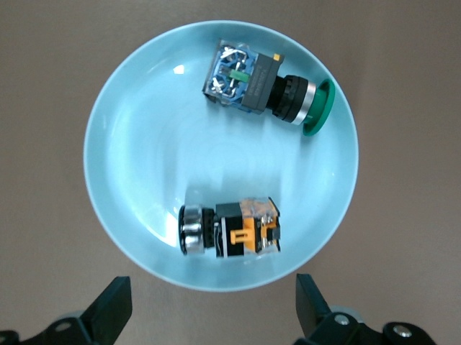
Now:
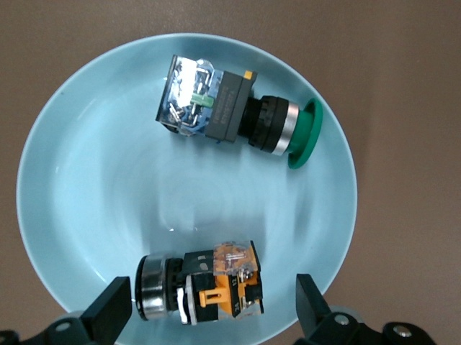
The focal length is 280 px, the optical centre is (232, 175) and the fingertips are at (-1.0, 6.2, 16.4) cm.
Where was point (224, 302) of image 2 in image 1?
[249, 241]
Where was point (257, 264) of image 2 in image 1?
[276, 211]
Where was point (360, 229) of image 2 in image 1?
[358, 192]
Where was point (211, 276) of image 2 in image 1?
[240, 218]
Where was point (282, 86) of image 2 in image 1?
[302, 68]
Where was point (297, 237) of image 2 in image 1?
[307, 196]
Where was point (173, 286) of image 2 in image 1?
[208, 227]
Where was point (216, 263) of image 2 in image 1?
[243, 210]
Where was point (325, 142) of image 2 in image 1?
[334, 116]
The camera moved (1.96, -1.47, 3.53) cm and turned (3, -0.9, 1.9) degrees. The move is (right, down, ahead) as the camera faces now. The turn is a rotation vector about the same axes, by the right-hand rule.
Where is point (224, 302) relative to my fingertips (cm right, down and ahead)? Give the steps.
In image 1: (249, 241)
Lens distortion: small
Without the rotation = (249, 241) rotated by (-3, 0.9, -1.9) degrees = (256, 256)
Parallax in y = 256 − 302 = -46 px
Pixels from centre = 256 − 175 = 81 px
Depth = (focal length × move down − pixels from centre × move ahead) / parallax = (280 × (-1.47) − 81 × 3.53) / (-46) = (-411.6 − 285.93) / (-46) = -697.53 / (-46) = 15.2 cm
Right of the camera = (x − centre x) × depth / focal length = (224 − 232) × 15.2 / 280 = -0.4 cm
Down from the camera = (y − centre y) × depth / focal length = (302 − 175) × 15.2 / 280 = 6.9 cm
From the fingertips = (right, down, depth) − fingertips = (-0.4, 6.9, 15.2) − (-1.0, 6.2, 16.4) = (0.6, 0.7, -1.2) cm
Between the fingers? yes
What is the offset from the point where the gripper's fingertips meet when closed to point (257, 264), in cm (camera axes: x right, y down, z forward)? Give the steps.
In image 1: (276, 211)
Lens distortion: small
Without the rotation = (276, 211) rotated by (-3, 0.9, -1.9) degrees = (282, 225)
Parallax in y = 225 − 264 = -39 px
Pixels from centre = 225 − 175 = 50 px
Depth = (focal length × move down − pixels from centre × move ahead) / parallax = (280 × (-1.47) − 50 × 3.53) / (-39) = (-411.6 − 176.5) / (-39) = -588.1 / (-39) = 15.1 cm
Right of the camera = (x − centre x) × depth / focal length = (257 − 232) × 15.1 / 280 = 1.3 cm
Down from the camera = (y − centre y) × depth / focal length = (264 − 175) × 15.1 / 280 = 4.8 cm
From the fingertips = (right, down, depth) − fingertips = (1.3, 4.8, 15.1) − (-1.0, 6.2, 16.4) = (2.3, -1.4, -1.3) cm
Between the fingers? maybe
